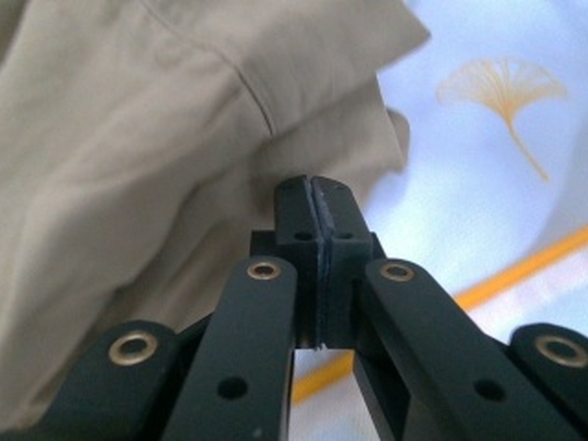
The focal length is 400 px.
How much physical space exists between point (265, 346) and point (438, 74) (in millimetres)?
151

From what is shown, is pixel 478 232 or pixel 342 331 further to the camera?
pixel 478 232

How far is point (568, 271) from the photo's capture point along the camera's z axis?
0.140 metres

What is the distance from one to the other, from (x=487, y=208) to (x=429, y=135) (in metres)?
0.035

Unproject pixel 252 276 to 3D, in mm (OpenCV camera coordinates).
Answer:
(-8, 10, 74)

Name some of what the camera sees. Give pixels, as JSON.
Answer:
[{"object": "beige cloth", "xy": [103, 157]}]

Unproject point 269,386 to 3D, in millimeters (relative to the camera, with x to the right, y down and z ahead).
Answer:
(-3, 21, 51)

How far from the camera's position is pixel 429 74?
169mm

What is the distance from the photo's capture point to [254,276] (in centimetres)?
7.4

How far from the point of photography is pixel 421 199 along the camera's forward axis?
0.480 ft

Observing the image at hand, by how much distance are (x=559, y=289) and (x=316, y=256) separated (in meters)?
0.102

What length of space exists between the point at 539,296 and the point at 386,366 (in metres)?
0.088

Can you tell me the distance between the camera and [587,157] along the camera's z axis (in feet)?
0.527

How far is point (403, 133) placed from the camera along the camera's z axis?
15.5 centimetres

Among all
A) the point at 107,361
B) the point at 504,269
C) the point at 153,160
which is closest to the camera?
the point at 107,361

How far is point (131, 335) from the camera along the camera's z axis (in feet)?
0.197

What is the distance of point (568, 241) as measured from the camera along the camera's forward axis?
0.476 ft

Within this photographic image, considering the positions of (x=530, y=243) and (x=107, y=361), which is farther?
(x=530, y=243)
